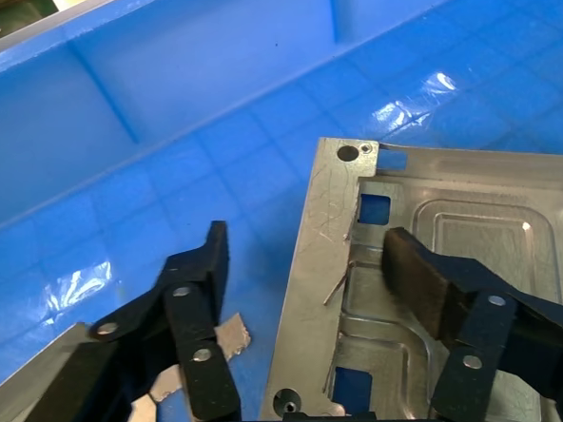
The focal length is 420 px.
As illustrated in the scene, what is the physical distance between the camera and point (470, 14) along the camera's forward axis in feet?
0.99

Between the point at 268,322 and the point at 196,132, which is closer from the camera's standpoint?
the point at 268,322

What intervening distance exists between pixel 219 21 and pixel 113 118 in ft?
0.28

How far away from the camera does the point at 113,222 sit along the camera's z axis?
0.25 meters

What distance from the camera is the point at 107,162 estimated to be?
0.27 m

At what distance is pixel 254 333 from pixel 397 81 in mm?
188

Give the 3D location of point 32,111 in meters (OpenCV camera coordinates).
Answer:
(-0.137, -0.055, 0.225)

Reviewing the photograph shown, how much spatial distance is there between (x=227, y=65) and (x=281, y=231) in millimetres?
114

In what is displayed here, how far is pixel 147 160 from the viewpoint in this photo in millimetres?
275

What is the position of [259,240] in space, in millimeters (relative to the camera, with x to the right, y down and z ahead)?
(-12, 16, 224)

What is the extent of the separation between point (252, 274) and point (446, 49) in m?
0.20

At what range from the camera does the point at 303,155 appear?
0.829 ft

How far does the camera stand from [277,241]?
222mm

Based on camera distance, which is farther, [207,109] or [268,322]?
[207,109]

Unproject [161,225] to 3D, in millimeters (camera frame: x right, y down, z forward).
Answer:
(-71, 9, 241)

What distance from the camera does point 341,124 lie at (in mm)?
262

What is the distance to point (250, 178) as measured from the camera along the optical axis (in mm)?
250

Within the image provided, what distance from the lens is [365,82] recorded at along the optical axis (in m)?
0.28

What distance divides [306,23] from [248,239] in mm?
147

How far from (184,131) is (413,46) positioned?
0.558 feet
